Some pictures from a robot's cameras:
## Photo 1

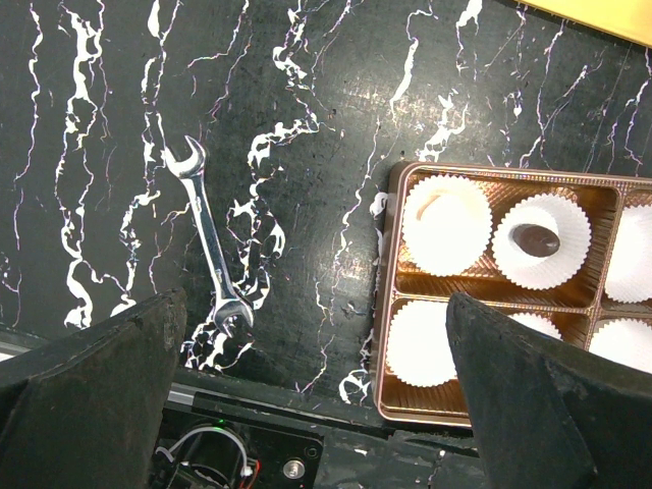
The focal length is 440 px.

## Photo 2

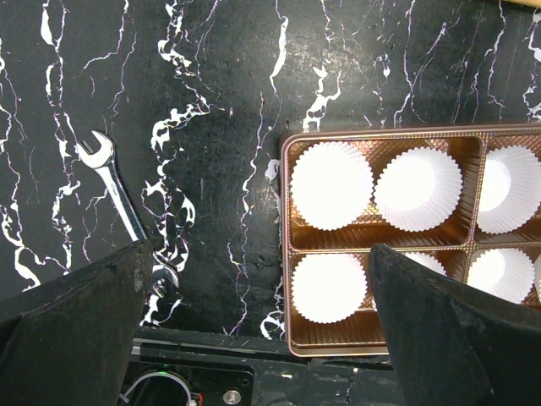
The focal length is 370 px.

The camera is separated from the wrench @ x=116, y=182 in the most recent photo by 13.3 inches.
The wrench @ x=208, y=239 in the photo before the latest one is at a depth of 14.7 inches.
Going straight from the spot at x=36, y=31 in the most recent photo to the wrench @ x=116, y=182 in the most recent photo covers 5.6 inches.
